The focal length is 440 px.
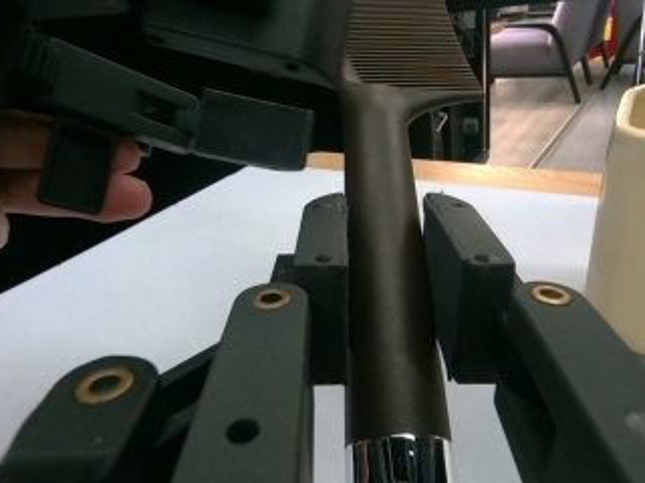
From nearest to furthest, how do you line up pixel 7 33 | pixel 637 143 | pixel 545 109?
pixel 7 33, pixel 637 143, pixel 545 109

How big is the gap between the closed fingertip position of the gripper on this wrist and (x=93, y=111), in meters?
0.10

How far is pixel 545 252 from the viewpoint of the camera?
288mm

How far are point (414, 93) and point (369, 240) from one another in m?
0.06

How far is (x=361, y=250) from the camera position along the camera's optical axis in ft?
0.30

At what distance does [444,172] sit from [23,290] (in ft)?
1.34

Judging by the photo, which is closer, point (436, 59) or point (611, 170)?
point (436, 59)

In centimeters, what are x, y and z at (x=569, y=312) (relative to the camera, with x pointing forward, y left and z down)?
(6.4, -3.7, 1.1)

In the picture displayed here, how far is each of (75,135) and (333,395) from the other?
6.19 inches

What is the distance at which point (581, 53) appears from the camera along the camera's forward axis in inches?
110.38

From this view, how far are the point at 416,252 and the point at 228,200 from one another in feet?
1.28

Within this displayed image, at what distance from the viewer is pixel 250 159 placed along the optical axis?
160mm

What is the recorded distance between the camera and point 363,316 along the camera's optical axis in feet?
0.28

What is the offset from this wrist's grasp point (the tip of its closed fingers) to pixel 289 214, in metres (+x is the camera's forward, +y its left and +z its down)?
(0.297, 0.047, -0.032)

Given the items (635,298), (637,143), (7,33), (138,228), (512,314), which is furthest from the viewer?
(138,228)

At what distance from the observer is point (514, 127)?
2615mm

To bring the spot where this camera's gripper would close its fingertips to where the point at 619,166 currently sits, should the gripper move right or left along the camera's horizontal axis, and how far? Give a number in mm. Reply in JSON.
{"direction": "right", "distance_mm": 100}

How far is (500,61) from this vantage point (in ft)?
9.28

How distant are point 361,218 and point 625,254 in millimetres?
144

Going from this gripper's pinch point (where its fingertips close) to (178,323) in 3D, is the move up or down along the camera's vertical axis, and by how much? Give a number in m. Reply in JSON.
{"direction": "down", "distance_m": 0.047}

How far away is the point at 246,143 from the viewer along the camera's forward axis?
0.522ft

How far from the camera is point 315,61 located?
8.6 centimetres

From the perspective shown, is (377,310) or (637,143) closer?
(377,310)

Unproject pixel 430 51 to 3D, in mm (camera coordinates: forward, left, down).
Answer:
(134, -34, -60)

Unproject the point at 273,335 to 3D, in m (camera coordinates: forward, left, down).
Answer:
(0.063, 0.007, 0.013)

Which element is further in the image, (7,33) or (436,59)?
(436,59)

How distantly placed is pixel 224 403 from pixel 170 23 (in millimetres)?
68
